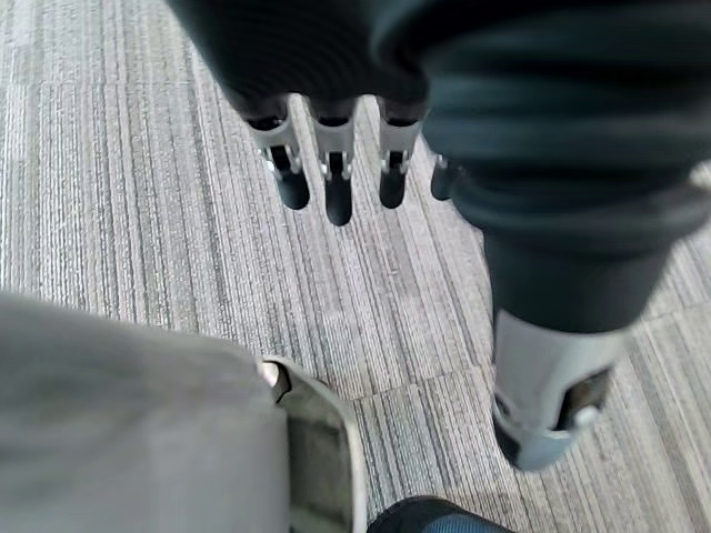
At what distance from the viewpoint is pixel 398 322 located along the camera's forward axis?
1.372 ft

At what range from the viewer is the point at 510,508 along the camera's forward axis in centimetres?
39.1

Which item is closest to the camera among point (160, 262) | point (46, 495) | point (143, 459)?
point (46, 495)

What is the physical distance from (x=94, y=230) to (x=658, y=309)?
791 mm

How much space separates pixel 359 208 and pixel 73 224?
0.316 meters

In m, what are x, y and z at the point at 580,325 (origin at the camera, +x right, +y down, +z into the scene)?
(0.034, 0.008, 0.054)

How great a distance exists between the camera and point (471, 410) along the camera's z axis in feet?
1.352

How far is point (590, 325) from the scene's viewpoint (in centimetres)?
5.4

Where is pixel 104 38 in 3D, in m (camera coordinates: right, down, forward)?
(-0.330, -0.298, 0.422)

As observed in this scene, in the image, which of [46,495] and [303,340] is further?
[303,340]

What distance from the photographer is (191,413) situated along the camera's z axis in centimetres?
15.5

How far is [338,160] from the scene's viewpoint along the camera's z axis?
0.481 ft

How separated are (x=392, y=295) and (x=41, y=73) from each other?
488 millimetres

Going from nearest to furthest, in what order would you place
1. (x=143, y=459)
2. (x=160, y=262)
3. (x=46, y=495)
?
(x=46, y=495) < (x=143, y=459) < (x=160, y=262)

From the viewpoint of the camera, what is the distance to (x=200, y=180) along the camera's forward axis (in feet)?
1.322

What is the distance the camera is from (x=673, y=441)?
0.484 m

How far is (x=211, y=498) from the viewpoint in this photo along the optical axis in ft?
0.490

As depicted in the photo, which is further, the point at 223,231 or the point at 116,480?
the point at 223,231

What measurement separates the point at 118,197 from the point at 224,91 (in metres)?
0.380

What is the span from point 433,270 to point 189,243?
301 millimetres

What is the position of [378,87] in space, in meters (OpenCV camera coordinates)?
(0.002, -0.039, 0.071)

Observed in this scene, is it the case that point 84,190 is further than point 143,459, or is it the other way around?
point 84,190

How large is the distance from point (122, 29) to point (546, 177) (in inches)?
23.48
